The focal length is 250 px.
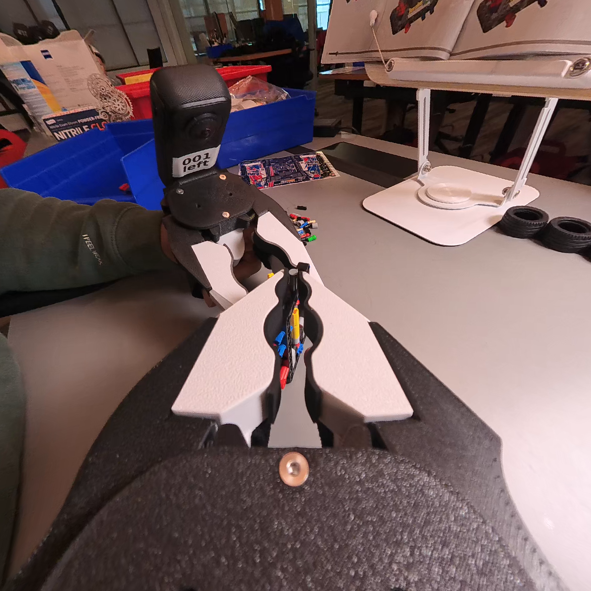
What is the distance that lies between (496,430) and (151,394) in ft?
0.711

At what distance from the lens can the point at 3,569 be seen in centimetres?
14.2

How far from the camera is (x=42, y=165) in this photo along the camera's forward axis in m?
0.439

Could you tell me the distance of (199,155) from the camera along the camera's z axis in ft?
0.624

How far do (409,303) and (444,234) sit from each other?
135 millimetres

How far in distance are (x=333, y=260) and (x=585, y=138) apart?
8.494ft

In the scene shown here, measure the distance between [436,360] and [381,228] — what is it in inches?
8.17

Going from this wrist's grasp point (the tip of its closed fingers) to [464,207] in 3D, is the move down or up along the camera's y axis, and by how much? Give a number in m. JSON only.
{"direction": "up", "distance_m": 0.112}

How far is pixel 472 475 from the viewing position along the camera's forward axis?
0.171 ft

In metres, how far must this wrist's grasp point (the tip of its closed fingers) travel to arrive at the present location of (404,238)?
0.238

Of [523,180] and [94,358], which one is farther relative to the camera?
[523,180]

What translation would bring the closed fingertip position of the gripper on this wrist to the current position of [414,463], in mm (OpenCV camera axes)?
(26, 51, -99)

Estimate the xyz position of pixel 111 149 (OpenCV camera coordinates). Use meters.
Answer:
(-0.428, -0.341, 0.578)

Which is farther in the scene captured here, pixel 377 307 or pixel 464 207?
pixel 464 207

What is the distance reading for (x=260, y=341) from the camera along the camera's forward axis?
85 mm

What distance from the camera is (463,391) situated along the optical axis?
0.191 meters

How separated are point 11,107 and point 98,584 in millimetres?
6820

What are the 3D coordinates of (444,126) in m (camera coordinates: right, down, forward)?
(1.372, -1.557, 2.291)

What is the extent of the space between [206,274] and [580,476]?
0.274 meters

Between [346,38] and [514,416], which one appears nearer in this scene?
[514,416]

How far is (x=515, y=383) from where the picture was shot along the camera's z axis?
7.53 inches

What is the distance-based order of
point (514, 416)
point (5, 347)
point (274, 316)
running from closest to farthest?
point (274, 316) < point (514, 416) < point (5, 347)

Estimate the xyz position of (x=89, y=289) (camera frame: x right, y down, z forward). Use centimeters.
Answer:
(-25.8, -0.8, 31.0)

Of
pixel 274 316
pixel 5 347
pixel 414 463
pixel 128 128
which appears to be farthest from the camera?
pixel 128 128

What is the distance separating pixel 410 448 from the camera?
0.185ft

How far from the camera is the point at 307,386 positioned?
0.080 meters

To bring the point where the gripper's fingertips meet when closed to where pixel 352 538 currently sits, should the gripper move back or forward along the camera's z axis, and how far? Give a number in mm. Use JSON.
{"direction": "back", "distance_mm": 111}
